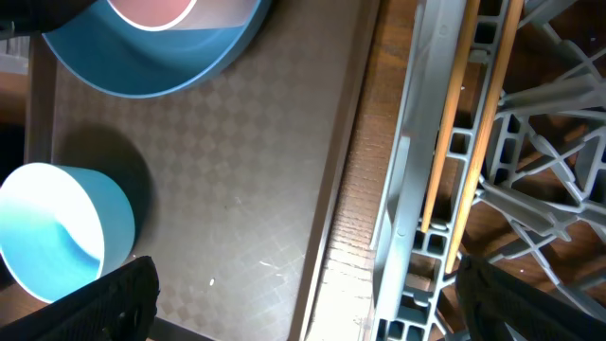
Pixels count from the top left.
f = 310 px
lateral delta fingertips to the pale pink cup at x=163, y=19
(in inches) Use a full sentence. Compared with the fingertips, the pale pink cup at x=163, y=19 sits off to the side by 4.3 inches left.
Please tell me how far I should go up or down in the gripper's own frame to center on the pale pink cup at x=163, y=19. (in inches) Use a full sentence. In gripper coordinates, the vertical correction needed to align with the pale pink cup at x=163, y=19 is 3.1 inches up.
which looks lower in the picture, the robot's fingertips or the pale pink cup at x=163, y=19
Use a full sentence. In the picture, the robot's fingertips appear lower than the pale pink cup at x=163, y=19.
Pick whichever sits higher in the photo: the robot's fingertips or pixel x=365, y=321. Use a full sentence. The robot's fingertips are higher in the photo.
